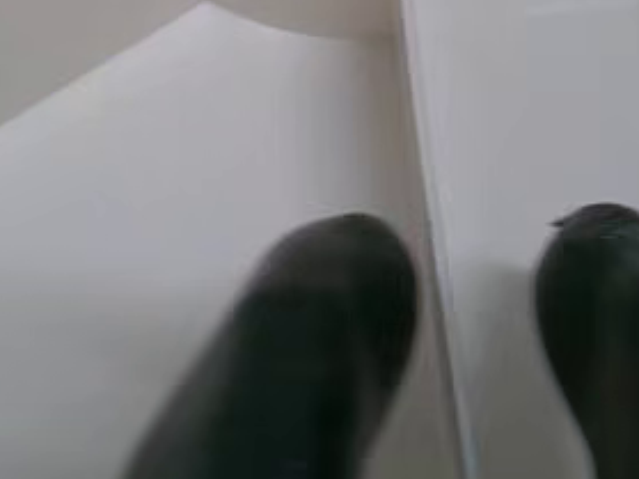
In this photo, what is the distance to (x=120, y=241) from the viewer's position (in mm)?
135

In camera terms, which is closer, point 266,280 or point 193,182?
point 266,280

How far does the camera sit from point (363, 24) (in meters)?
0.142

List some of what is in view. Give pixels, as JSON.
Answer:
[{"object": "thin rib", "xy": [417, 113]}]

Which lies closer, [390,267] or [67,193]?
[390,267]

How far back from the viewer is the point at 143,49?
0.494 feet

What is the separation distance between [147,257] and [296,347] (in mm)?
65

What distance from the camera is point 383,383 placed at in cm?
8.2

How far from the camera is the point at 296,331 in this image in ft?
0.235

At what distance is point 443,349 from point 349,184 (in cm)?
4.3

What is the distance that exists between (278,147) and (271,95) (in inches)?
0.40

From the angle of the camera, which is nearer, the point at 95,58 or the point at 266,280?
the point at 266,280

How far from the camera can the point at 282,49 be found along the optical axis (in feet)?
0.478

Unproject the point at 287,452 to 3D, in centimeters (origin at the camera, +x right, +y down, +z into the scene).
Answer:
(-0.2, 1.4, 6.3)

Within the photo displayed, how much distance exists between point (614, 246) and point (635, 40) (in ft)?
0.199

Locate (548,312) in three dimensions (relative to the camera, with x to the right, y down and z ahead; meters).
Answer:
(0.023, 0.007, 0.090)

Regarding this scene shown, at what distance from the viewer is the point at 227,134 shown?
140 millimetres

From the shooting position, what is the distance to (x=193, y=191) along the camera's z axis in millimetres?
136
